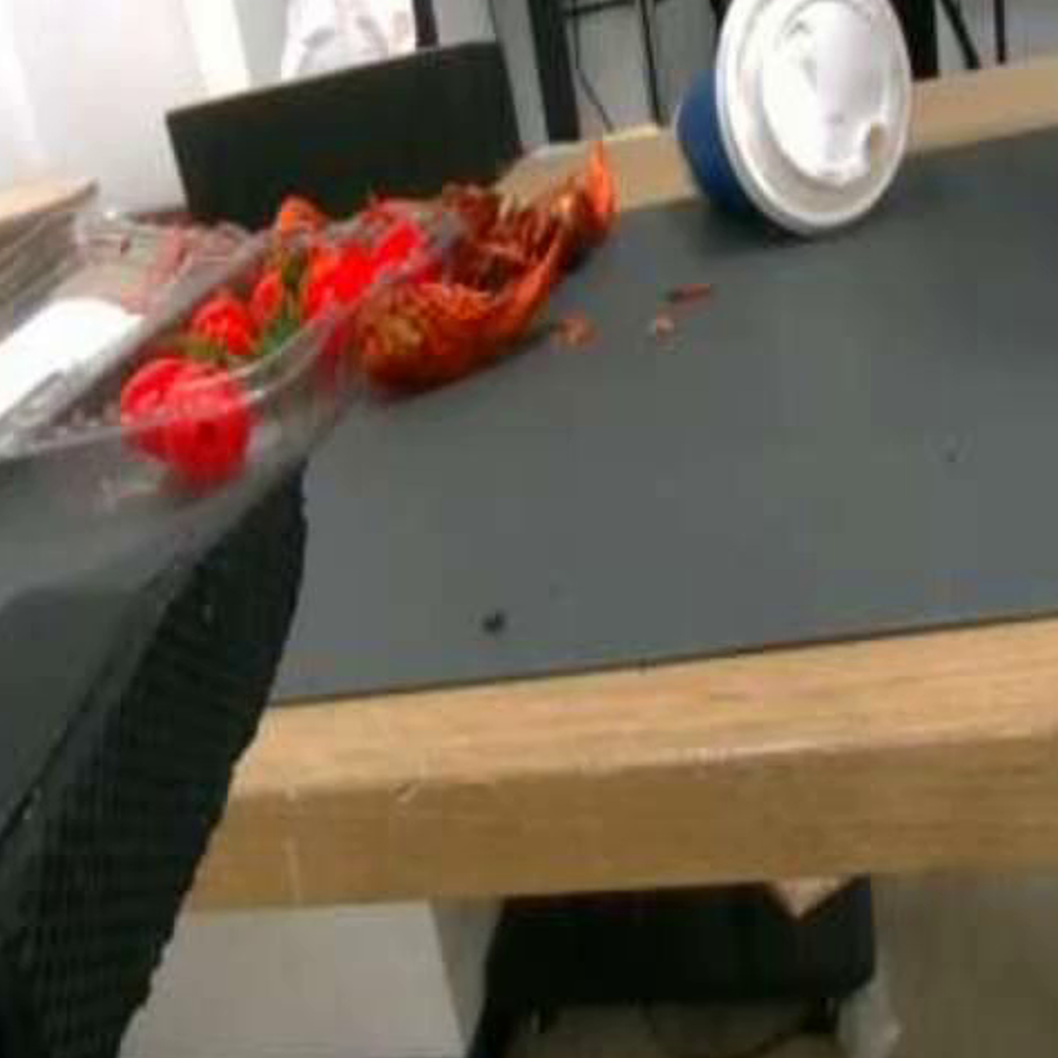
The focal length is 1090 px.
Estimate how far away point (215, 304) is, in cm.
43.5
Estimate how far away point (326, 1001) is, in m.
1.150
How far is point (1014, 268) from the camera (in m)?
0.382
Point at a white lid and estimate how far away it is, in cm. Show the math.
Location: (809, 50)
Opposite edges: (719, 99), (908, 82)
Apparent span = √((908 − 719)² + (99 − 82)²) = 190 px
Physical span ≈ 8.4 cm
Depth = focal length × physical span ÷ apparent span = 1090 × 8.4 ÷ 190 = 48.2 cm
